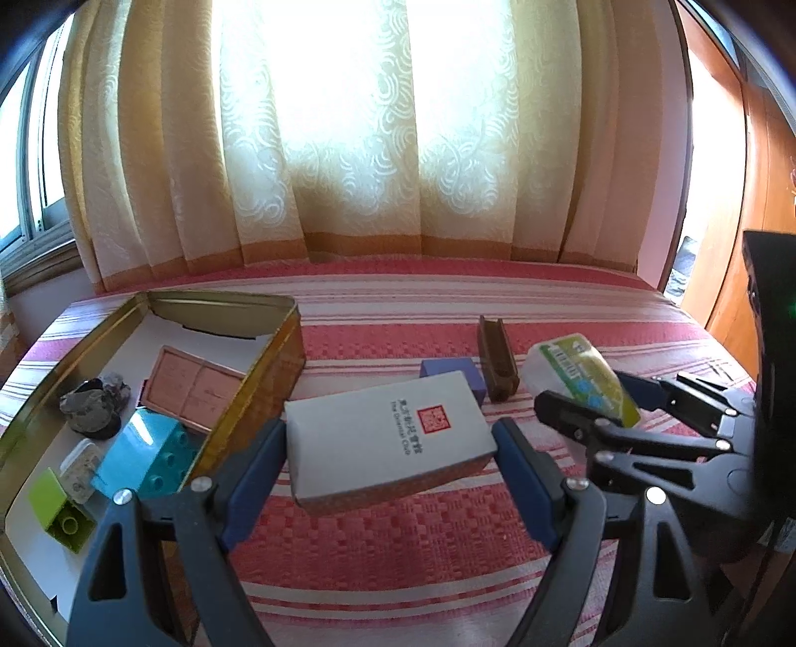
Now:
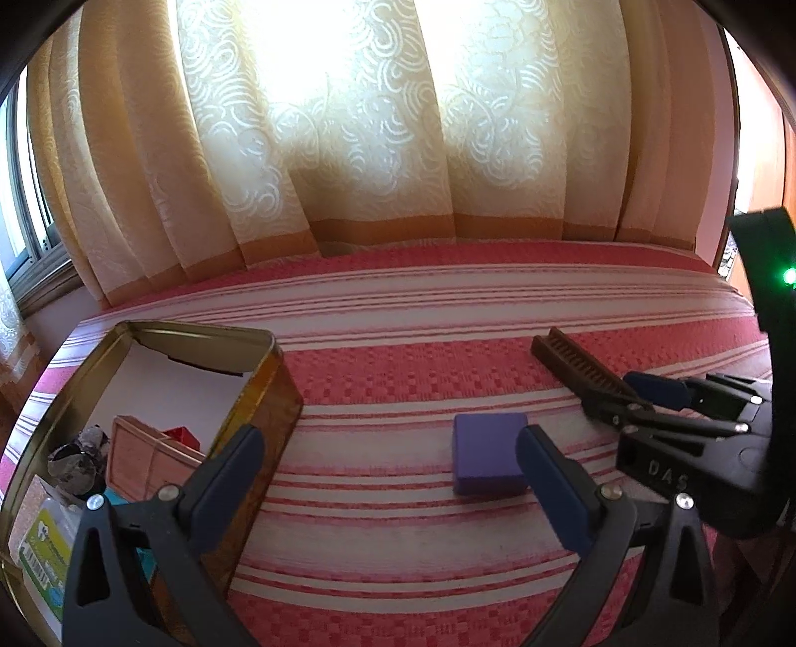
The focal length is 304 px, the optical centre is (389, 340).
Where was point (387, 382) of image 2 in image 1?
[370, 346]
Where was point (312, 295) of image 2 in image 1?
[305, 290]
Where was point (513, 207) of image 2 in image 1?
[470, 232]
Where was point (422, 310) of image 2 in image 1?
[394, 303]
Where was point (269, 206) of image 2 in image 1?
[273, 214]
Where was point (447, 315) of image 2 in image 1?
[414, 307]
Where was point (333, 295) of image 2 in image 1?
[323, 290]
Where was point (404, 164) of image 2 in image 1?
[386, 192]
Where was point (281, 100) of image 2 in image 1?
[290, 127]
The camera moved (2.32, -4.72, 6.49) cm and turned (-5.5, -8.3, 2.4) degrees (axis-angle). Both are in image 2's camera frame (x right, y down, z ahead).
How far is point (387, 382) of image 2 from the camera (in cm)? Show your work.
Match in image 1: (370, 346)
Lens distortion: small
With the camera's turn undone = (370, 346) rotated by (5.5, 8.3, -2.4) degrees = (414, 317)
Shift in y = 317 - 382 = -65 px
Pixels from centre = 317 - 340 = -23 px
Depth = (focal length * move down - pixels from centre * move ahead) / shift = (304 * (-4.72) - (-23) * 6.49) / (-65) = (-1434.88 - (-149.27)) / (-65) = -1285.61 / (-65) = 19.8 cm
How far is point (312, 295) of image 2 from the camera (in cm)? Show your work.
Match in image 1: (305, 290)
Lens distortion: small
With the camera's turn undone = (305, 290) rotated by (5.5, 8.3, -2.4) degrees = (347, 264)
Shift in x = 347 - 312 = 35 px
Pixels from centre = 347 - 389 = -42 px
Depth = (focal length * move right - pixels from centre * move ahead) / shift = (304 * 2.32 - (-42) * 6.49) / 35 = (705.28 - (-272.58)) / 35 = 977.86 / 35 = 27.9 cm
